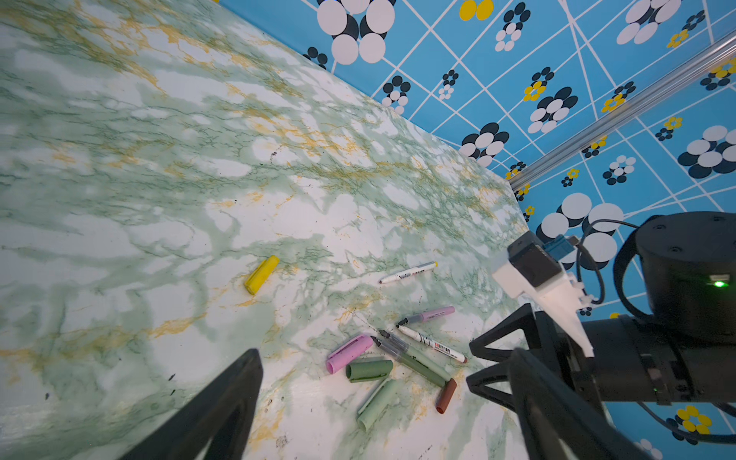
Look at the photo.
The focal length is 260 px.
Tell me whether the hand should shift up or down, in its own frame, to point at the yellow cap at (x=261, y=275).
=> Down.
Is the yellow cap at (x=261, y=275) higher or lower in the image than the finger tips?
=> Higher.
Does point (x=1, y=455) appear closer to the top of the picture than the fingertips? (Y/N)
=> N.
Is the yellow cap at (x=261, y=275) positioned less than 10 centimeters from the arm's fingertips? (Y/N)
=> N.
